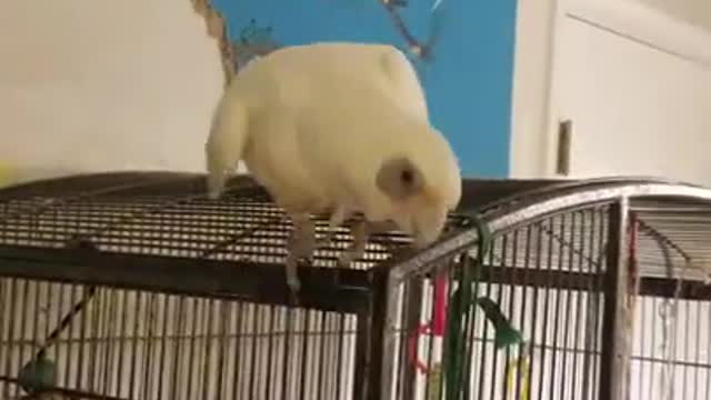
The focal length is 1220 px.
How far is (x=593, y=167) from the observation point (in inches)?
87.6

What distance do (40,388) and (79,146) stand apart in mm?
330

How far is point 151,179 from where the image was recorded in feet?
4.05

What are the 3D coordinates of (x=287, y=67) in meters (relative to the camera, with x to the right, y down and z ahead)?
(-0.05, -0.09, 0.82)

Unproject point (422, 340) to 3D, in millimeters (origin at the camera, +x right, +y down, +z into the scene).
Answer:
(68, 142, 1236)

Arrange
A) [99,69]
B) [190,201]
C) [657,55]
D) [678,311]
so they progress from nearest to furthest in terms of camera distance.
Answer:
[190,201] < [99,69] < [678,311] < [657,55]

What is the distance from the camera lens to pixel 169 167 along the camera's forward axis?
141 centimetres

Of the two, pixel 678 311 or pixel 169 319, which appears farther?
pixel 678 311

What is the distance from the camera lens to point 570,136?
212 cm

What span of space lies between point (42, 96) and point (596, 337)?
62 cm

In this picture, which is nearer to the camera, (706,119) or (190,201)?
(190,201)

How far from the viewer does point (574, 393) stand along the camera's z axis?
1.16 metres

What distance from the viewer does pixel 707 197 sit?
3.78 ft

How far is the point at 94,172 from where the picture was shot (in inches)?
51.3

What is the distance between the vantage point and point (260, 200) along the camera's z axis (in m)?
1.09

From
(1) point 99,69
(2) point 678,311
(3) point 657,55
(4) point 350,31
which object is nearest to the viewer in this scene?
(1) point 99,69

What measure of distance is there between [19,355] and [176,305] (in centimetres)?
20

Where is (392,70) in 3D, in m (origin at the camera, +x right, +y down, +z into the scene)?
(0.02, -0.09, 0.82)

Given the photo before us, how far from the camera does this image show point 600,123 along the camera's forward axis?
2.26 metres

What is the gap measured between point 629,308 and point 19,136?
2.07 ft

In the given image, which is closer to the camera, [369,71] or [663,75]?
[369,71]

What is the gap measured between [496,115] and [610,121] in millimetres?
441

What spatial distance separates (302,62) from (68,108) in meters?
0.55
